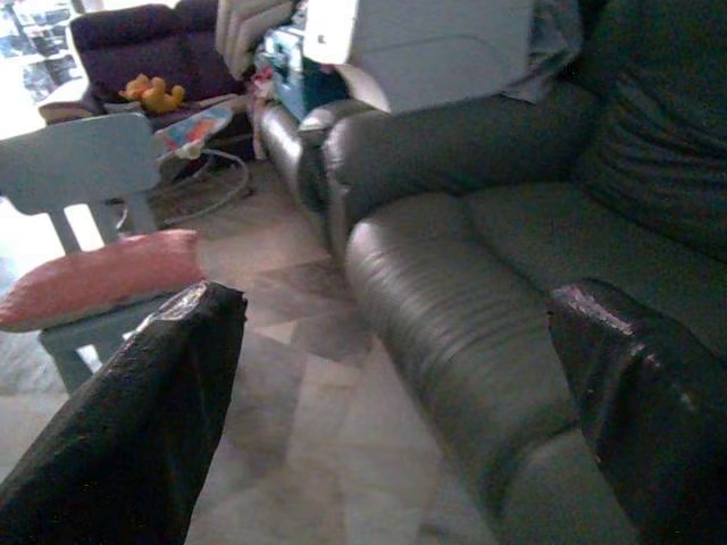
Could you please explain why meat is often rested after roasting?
Resting lets the juices settle back through the meat, so less is lost when it is carved.

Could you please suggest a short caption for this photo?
Robot gripper beside a leather sofa

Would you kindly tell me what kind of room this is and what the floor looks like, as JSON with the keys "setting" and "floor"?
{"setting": "living room", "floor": "pale and grey patterned tiles"}

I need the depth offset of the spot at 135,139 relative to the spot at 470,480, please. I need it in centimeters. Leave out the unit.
59.4

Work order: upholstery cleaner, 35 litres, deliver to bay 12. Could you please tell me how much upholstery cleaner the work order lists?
35 litres

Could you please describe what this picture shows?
Two dark gripper fingers frame a cluttered living room with a dark leather sofa, a small chair holding a reddish cushion, and another sofa in the background.

